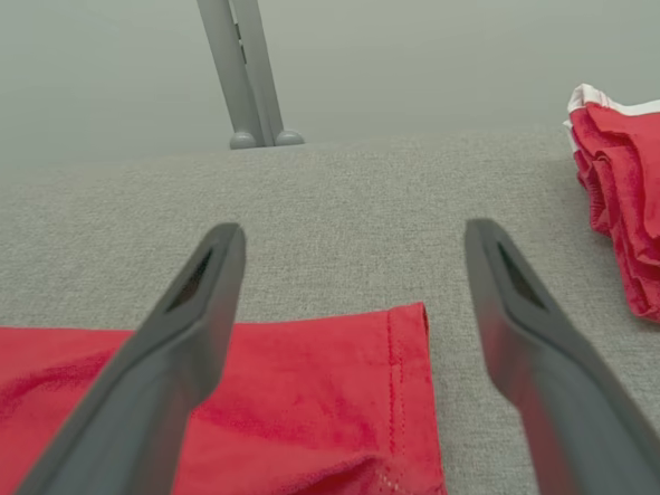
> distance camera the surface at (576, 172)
33.7 centimeters
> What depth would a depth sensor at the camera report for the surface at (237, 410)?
23.3 centimeters
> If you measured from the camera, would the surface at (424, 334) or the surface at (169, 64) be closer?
the surface at (424, 334)
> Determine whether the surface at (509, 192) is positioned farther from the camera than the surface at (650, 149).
yes
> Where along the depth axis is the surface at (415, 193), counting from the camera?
35.9 centimeters
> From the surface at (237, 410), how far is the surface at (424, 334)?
8.3 centimeters
